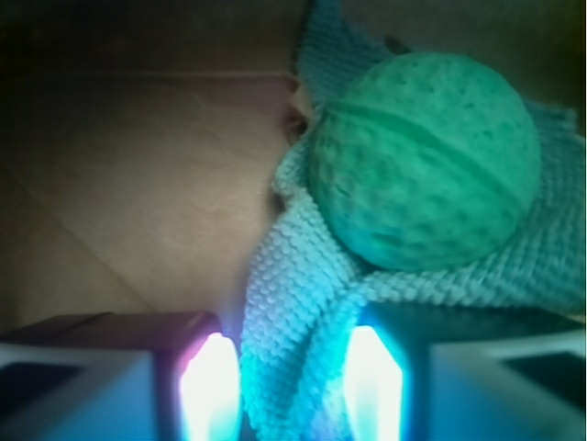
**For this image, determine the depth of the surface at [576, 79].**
Approx. 8.9 centimeters

